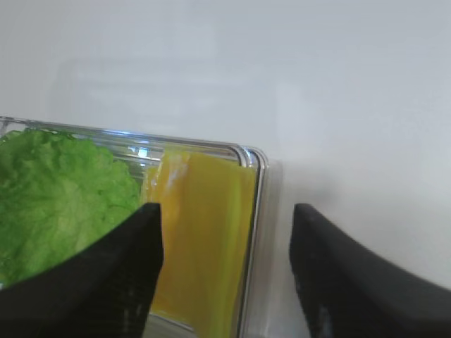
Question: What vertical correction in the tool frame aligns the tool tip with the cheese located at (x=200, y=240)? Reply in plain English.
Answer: In the gripper frame, the vertical correction needed to align with the cheese located at (x=200, y=240) is 3.5 centimetres down.

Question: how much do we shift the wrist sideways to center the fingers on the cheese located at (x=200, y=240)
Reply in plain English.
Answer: Taken left-right from the claw, the cheese located at (x=200, y=240) is located 1.3 centimetres left.

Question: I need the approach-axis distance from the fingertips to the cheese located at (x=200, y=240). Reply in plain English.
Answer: Only counting the approach direction, the cheese located at (x=200, y=240) is forward of the fingertip plane by 4.3 centimetres.

